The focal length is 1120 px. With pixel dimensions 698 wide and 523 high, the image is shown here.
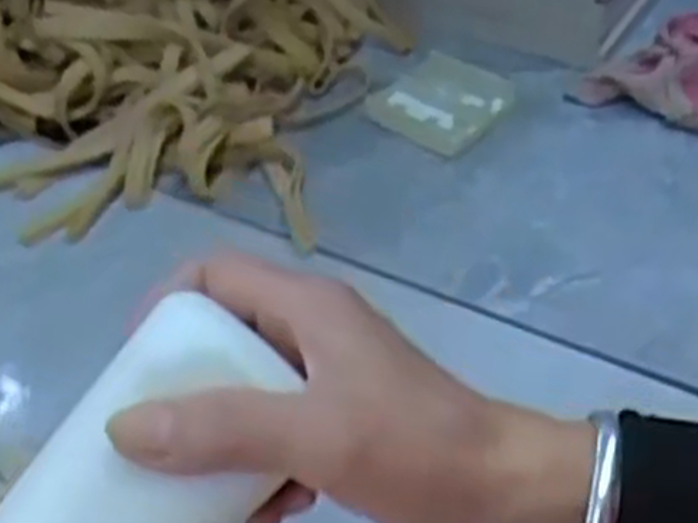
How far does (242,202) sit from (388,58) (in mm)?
163

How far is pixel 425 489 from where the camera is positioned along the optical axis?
1.066ft

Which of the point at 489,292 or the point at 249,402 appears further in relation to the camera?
the point at 489,292

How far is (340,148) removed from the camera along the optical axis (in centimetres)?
67.9

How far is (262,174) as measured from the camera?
0.672 m

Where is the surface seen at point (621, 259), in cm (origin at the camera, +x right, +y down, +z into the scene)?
(14.4, -0.1, 58.0)

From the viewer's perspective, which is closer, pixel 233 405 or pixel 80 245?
pixel 233 405

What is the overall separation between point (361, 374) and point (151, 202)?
0.334 meters

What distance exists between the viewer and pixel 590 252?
1.917 ft

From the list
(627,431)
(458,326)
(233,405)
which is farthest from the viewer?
(458,326)

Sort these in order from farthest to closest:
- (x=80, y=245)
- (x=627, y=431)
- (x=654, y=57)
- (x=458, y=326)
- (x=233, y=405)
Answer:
(x=654, y=57), (x=80, y=245), (x=458, y=326), (x=627, y=431), (x=233, y=405)

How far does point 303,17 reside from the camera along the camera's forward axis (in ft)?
2.435

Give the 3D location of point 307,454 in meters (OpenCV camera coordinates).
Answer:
(-0.011, 0.053, 0.314)

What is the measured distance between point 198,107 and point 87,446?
1.200 feet

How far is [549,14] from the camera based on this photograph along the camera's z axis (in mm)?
717

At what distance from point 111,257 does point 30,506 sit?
0.981 feet

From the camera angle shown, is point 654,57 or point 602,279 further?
point 654,57

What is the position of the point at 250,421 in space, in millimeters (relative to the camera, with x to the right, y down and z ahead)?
(-27, 44, 313)

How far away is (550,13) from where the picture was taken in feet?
2.348

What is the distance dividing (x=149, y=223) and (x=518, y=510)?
0.350m

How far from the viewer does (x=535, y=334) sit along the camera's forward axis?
556 millimetres

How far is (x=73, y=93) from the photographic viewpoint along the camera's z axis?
0.705m

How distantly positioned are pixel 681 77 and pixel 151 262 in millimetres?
335
